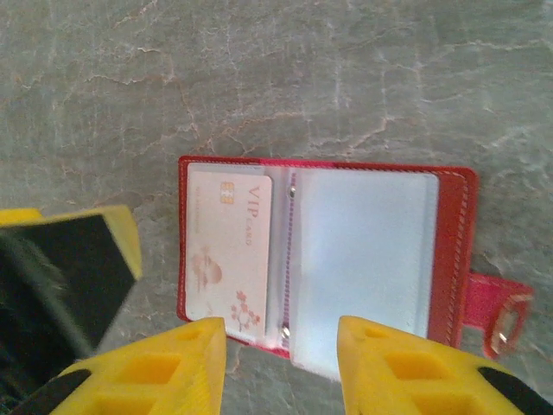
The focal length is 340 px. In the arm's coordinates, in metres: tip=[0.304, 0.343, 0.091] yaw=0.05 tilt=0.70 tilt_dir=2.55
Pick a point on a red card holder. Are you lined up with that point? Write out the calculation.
Red card holder: pixel (454, 250)
Where the gripper would land, going straight down: (363, 278)
Offset right in the image ≈ 0.035 m
Offset up in the image ≈ 0.015 m
Image right, in the arm's axes = (cos(yaw), sin(yaw)) = (cos(0.05), sin(0.05)) = (0.999, 0.050)
Image up, in the arm's axes = (-sin(yaw), cos(yaw)) = (-0.050, 0.999)
Move = offset right × image right + offset up × image up = 0.035 × (0.999, 0.050) + 0.015 × (-0.050, 0.999) = (0.034, 0.017) m
Goal = tip + move = (0.304, 0.343) + (0.034, 0.017) = (0.338, 0.360) m
Length of the move = √(0.034² + 0.017²) = 0.038 m
Lined up (within 0.02 m)? 0.038 ≥ 0.02, so no
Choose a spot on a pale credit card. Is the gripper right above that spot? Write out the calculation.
Pale credit card: pixel (230, 255)
Where the gripper would land, going straight down: (363, 278)
Offset right in the image ≈ -0.073 m
Offset up in the image ≈ 0.003 m
Image right, in the arm's axes = (cos(yaw), sin(yaw)) = (cos(0.05), sin(0.05)) = (0.999, 0.050)
Image up, in the arm's axes = (-sin(yaw), cos(yaw)) = (-0.050, 0.999)
Move = offset right × image right + offset up × image up = -0.073 × (0.999, 0.050) + 0.003 × (-0.050, 0.999) = (-0.073, -0.001) m
Goal = tip + move = (0.304, 0.343) + (-0.073, -0.001) = (0.231, 0.342) m
Length of the move = √((-0.073)² + (-0.001)²) = 0.073 m
Lined up (within 0.02 m)? 0.073 ≥ 0.02, so no
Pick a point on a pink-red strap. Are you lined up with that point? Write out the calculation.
Pink-red strap: pixel (500, 314)
Where the gripper would land, going straight down: (363, 278)
Offset right in the image ≈ 0.051 m
Offset up in the image ≈ -0.009 m
Image right, in the arm's axes = (cos(yaw), sin(yaw)) = (cos(0.05), sin(0.05)) = (0.999, 0.050)
Image up, in the arm's axes = (-sin(yaw), cos(yaw)) = (-0.050, 0.999)
Move = offset right × image right + offset up × image up = 0.051 × (0.999, 0.050) + (-0.009) × (-0.050, 0.999) = (0.051, -0.006) m
Goal = tip + move = (0.304, 0.343) + (0.051, -0.006) = (0.355, 0.337) m
Length of the move = √(0.051² + (-0.006)²) = 0.051 m
Lined up (within 0.02 m)? 0.051 ≥ 0.02, so no
